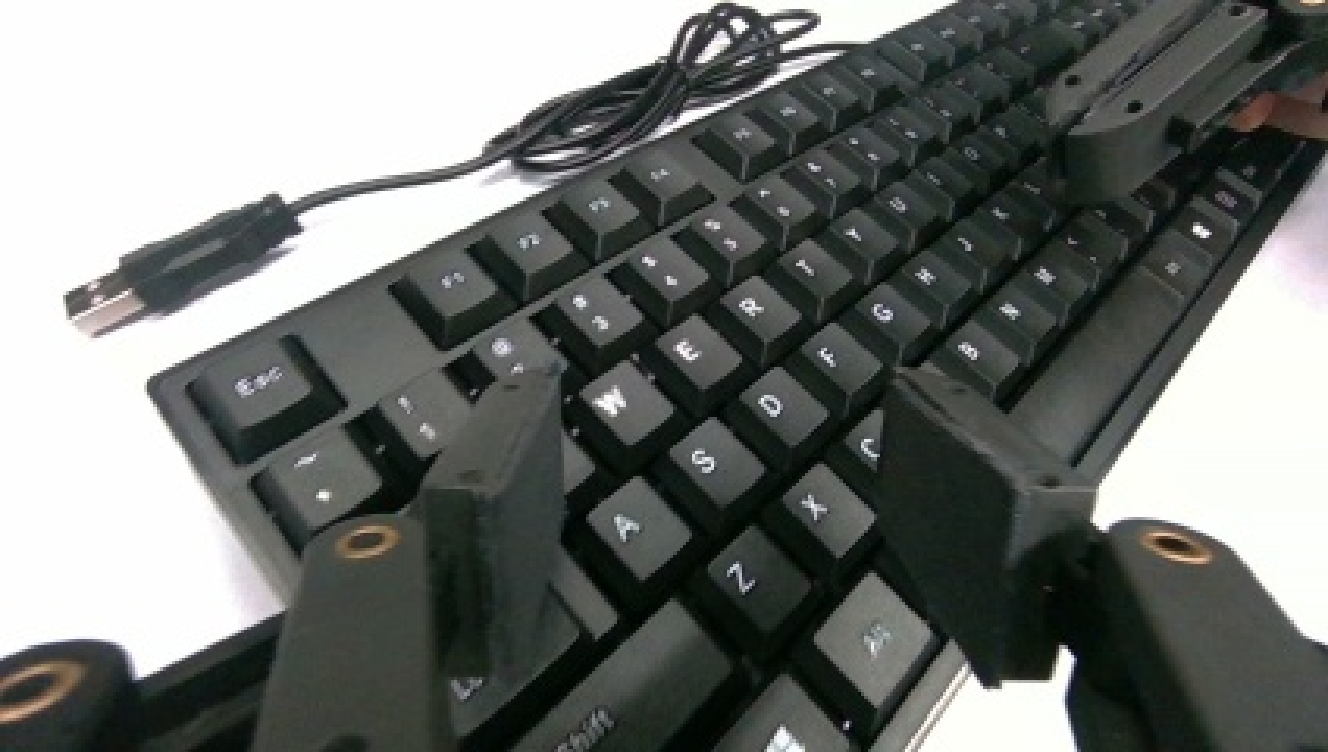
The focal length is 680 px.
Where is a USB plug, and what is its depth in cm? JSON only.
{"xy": [158, 274], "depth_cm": 13.7}
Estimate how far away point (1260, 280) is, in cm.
20.8
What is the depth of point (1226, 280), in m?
0.188
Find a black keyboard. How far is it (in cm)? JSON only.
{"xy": [831, 242], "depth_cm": 16.2}
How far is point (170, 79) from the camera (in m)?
0.183
